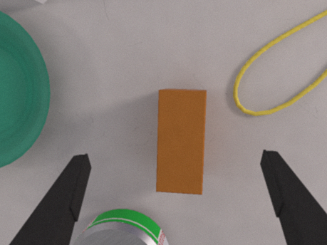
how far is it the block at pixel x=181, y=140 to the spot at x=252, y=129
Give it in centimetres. 7.7
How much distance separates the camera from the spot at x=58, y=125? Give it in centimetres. 28.0
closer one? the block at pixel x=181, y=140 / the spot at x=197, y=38 block at pixel x=181, y=140
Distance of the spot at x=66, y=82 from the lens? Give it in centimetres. 27.4
